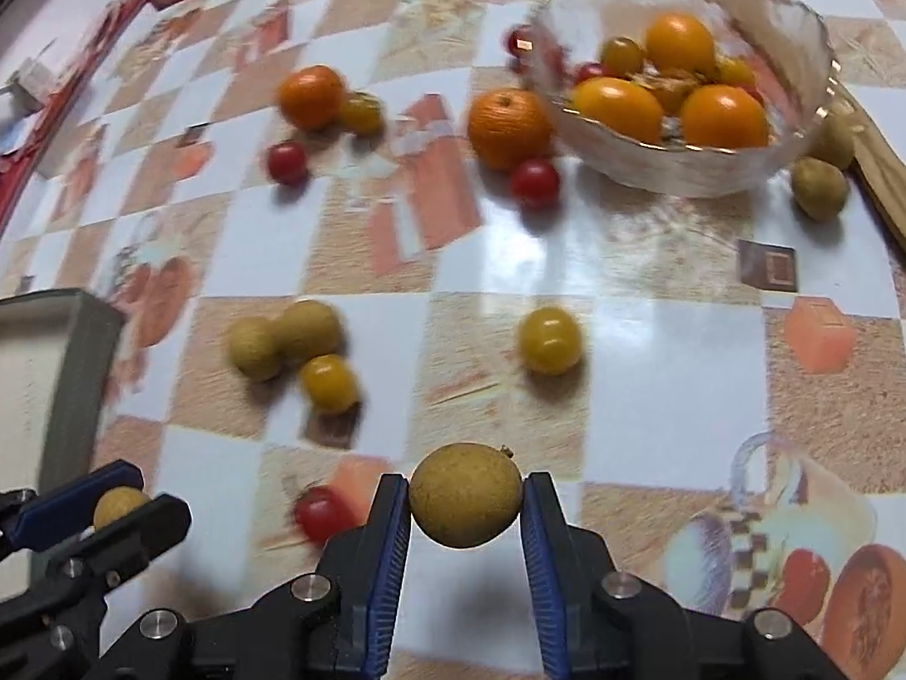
**To pick up the yellow tomato at [551, 336], how wide is it across, in centimetres? Tell me briefly.**
I'd say 2.0 cm.

**distance the yellow tomato at [551, 336] and the red cherry tomato at [319, 508]
I need it in centimetres. Tell me briefly.**
~9.6 cm

**ok so the bowl at [588, 6] and the yellow tomato at [551, 336], which one is further away from the camera in this shot
Tell me briefly.**
The bowl, I'd say.

